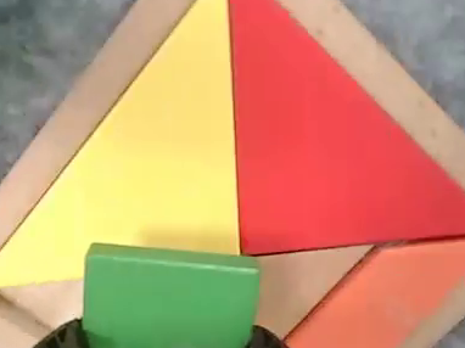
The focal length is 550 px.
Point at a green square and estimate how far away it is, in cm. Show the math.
Location: (169, 325)
Edge pixels: (81, 323), (250, 337)
Size in the image = √((250 − 81)² + (337 − 323)²) = 170 px
Real size ≈ 3.8 cm
Depth = focal length × real size ÷ size in the image = 550 × 3.8 ÷ 170 = 12.3 cm
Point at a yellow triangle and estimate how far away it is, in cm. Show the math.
Location: (147, 173)
Edge pixels: (96, 128), (239, 241)
Size in the image = √((239 − 96)² + (241 − 128)²) = 182 px
Real size ≈ 4.9 cm
Depth = focal length × real size ÷ size in the image = 550 × 4.9 ÷ 182 = 14.8 cm
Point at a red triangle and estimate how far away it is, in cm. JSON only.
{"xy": [318, 147], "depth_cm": 14.8}
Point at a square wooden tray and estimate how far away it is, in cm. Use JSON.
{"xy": [48, 145], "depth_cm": 14.2}
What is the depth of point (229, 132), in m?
0.144
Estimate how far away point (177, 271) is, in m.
0.120
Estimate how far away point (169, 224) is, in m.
0.151
